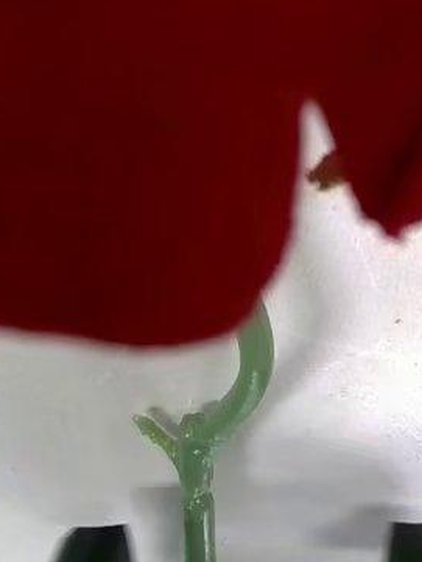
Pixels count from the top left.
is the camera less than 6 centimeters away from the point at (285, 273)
No
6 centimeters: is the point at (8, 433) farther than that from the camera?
Yes
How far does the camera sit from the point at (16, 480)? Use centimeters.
About 11.7 centimeters from the camera.
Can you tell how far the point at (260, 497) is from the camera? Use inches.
About 4.4 inches.
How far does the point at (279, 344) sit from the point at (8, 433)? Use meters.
Around 0.052 meters.
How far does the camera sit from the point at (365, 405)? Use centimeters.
Estimated at 9.8 centimeters.
